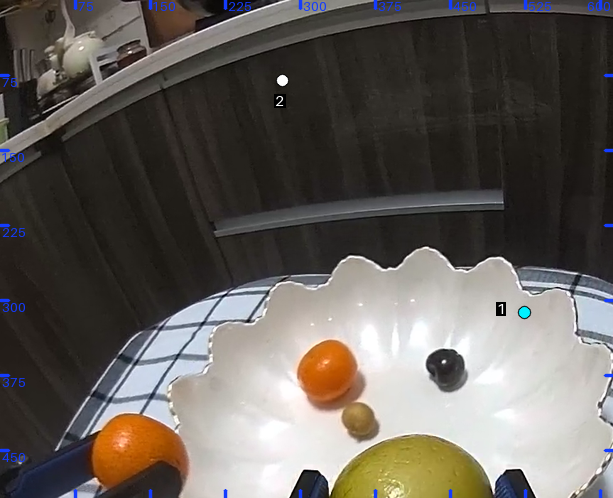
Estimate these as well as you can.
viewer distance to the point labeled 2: 71.9 cm.
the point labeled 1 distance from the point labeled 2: 59.2 cm.
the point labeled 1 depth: 27.1 cm.
